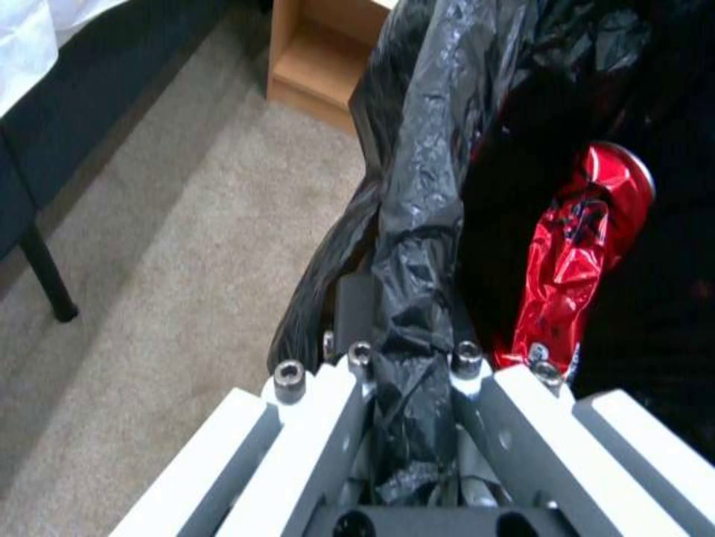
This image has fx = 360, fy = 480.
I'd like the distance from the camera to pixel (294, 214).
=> ~82.3 centimeters
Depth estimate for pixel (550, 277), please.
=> ~20.4 centimeters
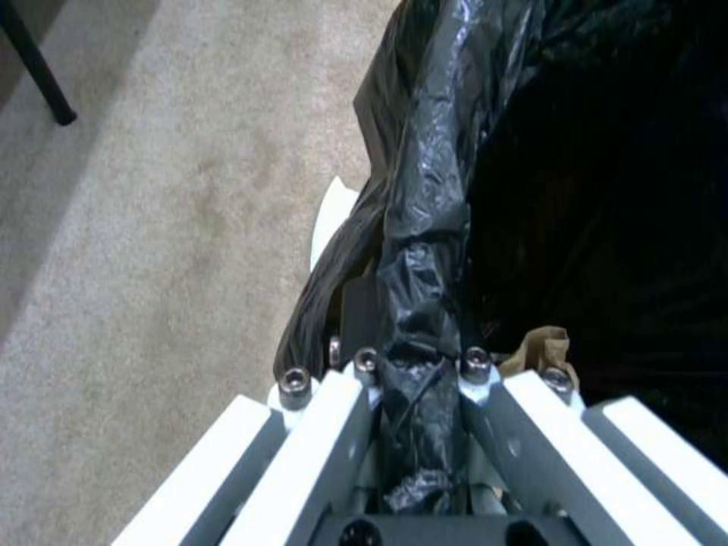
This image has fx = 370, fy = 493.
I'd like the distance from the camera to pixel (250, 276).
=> ~56.1 centimeters
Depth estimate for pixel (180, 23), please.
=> ~72.5 centimeters
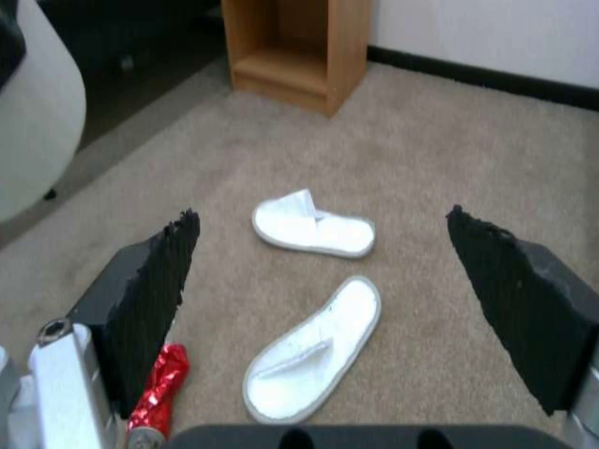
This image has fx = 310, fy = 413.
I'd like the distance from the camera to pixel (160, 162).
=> ~87.7 centimeters
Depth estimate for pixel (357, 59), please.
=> ~106.9 centimeters
